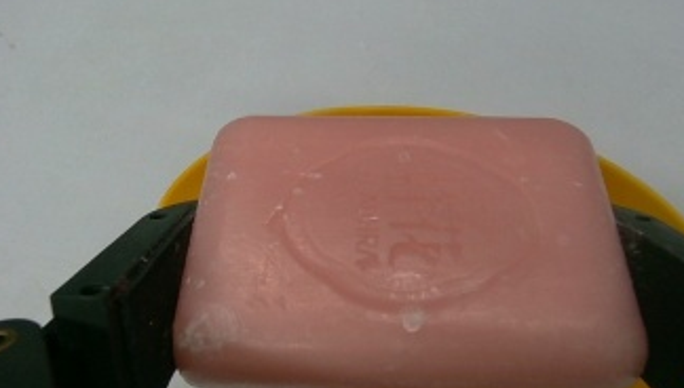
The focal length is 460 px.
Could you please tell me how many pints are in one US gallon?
There are eight pints in one US gallon.
How far does the pink soap bar at pixel x=414, y=258 lie from the point of view of this shot? Answer in cm. Tell me briefly.
Close to 7.2 cm.
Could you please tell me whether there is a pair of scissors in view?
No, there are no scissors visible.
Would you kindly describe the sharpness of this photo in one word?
Soft
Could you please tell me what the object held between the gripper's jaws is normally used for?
It is normally used with water for washing hands or the body.
